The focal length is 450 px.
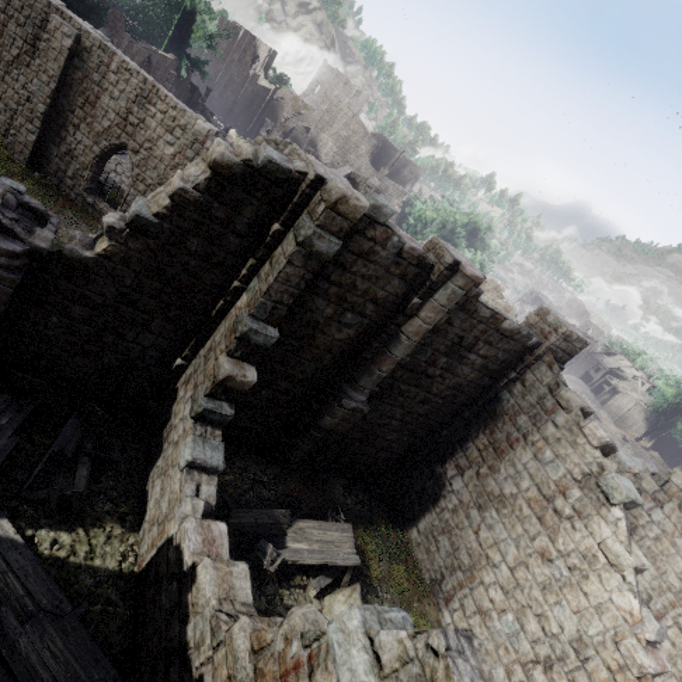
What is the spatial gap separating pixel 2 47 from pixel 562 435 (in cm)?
2562

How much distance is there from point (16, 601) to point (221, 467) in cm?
388

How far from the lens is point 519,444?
1408 centimetres

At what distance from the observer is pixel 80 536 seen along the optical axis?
8.84m

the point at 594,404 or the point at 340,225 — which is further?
the point at 594,404

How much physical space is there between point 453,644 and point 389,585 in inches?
419

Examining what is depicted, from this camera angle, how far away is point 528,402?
47.1 feet

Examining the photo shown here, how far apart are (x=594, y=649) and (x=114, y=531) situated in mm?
10959

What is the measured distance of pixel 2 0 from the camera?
1625 cm

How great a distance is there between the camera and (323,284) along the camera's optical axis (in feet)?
36.5

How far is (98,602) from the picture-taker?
27.0 ft

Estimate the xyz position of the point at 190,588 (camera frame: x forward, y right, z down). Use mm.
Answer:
(7228, -2425, 3892)

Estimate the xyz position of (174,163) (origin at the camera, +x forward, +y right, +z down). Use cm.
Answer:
(1747, -688, -736)

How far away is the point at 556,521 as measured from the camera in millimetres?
12621

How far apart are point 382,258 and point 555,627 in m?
9.83

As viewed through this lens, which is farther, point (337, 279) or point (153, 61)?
point (153, 61)

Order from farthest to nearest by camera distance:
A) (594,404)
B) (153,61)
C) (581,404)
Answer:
1. (594,404)
2. (153,61)
3. (581,404)

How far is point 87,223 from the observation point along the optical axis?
18246mm

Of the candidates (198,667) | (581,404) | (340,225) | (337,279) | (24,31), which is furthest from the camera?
(24,31)

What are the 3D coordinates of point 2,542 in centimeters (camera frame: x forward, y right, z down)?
(763, -596, 350)

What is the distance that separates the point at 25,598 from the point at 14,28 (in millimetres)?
21273

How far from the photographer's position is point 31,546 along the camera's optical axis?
26.6 ft

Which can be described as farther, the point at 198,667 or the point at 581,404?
the point at 581,404
